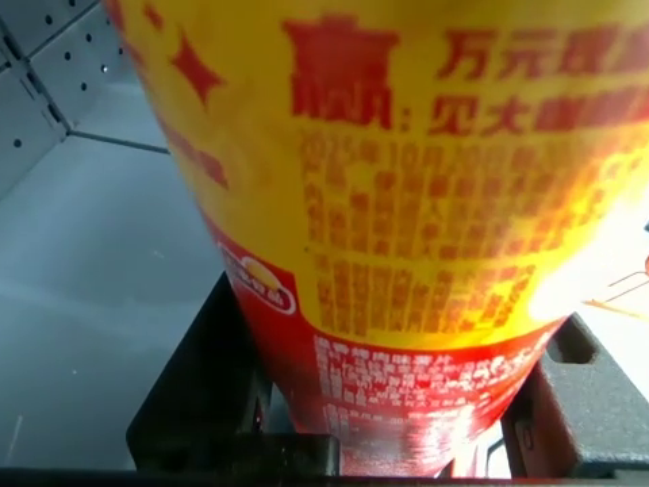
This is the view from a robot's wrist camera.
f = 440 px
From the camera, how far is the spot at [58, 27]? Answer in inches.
About 10.9 in.
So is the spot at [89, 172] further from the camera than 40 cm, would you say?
No.
